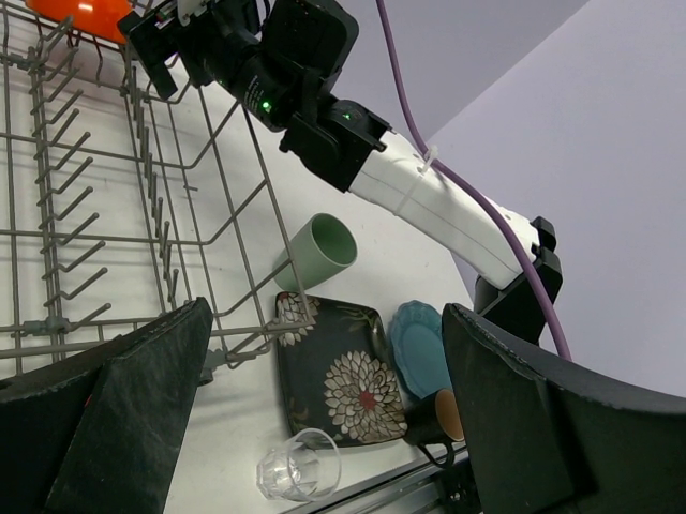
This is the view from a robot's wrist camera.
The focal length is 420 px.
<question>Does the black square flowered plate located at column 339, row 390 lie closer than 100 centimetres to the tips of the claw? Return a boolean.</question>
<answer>True</answer>
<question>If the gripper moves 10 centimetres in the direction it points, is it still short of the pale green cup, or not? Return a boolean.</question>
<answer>True</answer>
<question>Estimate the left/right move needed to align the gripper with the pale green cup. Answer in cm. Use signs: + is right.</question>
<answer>-2.4</answer>
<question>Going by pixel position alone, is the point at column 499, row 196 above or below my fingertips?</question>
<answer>Above</answer>
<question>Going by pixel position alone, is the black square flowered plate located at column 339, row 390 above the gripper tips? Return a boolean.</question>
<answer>False</answer>
